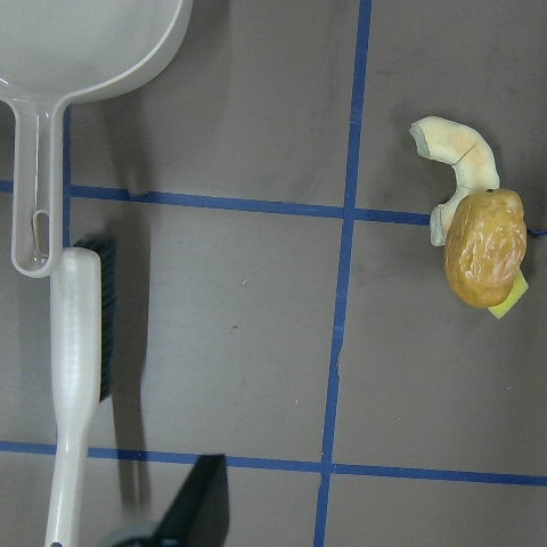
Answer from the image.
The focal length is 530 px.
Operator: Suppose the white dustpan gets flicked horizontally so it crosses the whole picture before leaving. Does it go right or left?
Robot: right
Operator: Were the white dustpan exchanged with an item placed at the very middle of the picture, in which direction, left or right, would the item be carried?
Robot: left
